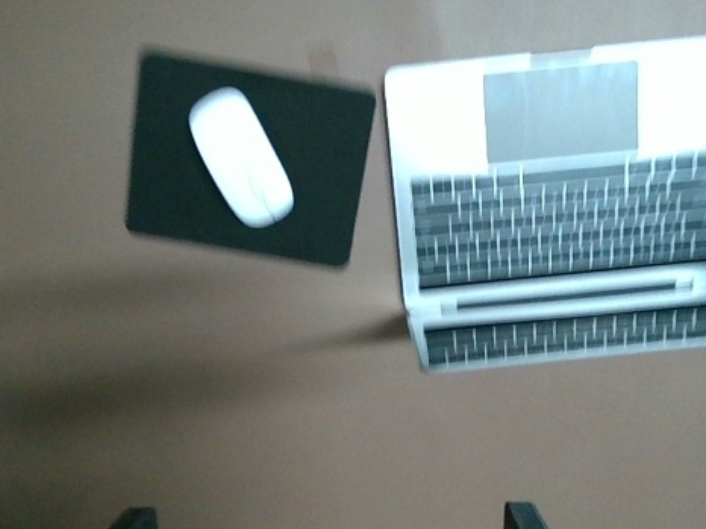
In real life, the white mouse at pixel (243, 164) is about 12.4 cm long.
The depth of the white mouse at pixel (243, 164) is 49.8 cm.
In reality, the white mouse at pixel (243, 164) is 5.7 cm wide.
